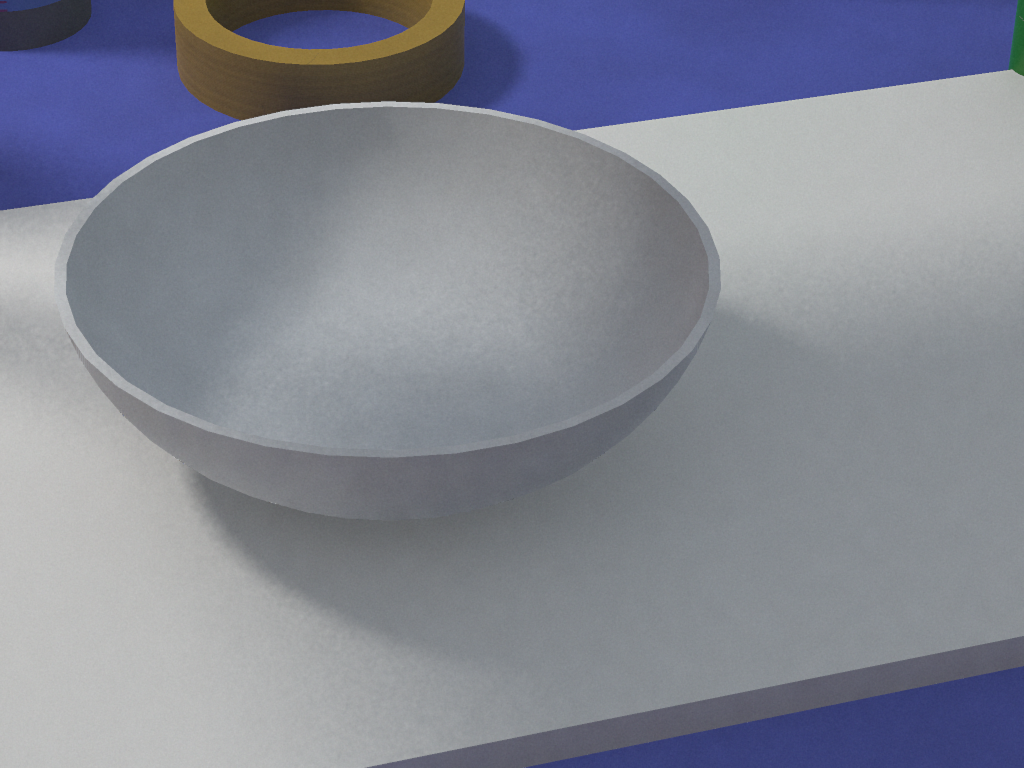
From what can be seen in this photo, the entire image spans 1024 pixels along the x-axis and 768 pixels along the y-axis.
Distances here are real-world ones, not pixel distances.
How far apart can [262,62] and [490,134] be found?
0.13 meters

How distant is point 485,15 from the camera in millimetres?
923

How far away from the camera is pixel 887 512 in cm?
67.4

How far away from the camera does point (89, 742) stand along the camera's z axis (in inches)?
23.55

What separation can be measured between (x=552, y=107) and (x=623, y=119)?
0.080 feet

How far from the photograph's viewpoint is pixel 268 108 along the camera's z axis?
0.85 m

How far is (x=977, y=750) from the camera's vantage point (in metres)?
0.61

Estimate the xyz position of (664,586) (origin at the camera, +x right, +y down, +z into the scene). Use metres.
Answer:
(0.038, 0.050, 0.648)

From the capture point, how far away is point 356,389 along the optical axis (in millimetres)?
708

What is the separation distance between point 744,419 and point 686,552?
0.06 meters

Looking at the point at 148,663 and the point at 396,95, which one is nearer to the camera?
the point at 148,663

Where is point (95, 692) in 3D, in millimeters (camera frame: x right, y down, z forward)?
(-97, 72, 612)

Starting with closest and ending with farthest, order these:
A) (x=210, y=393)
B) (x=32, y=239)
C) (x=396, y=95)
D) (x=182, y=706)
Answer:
(x=182, y=706)
(x=210, y=393)
(x=32, y=239)
(x=396, y=95)

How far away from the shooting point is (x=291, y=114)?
73.9cm

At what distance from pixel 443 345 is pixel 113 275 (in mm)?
93

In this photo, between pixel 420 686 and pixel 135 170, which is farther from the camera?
pixel 135 170

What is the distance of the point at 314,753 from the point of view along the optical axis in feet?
1.96

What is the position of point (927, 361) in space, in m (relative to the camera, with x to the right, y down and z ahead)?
(0.116, -0.006, 0.731)

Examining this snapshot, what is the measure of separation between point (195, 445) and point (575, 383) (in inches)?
4.93

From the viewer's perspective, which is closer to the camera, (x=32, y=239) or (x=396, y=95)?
(x=32, y=239)

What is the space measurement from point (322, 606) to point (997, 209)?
0.27m

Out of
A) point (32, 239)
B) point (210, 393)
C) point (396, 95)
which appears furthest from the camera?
point (396, 95)

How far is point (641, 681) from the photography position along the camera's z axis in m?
0.62
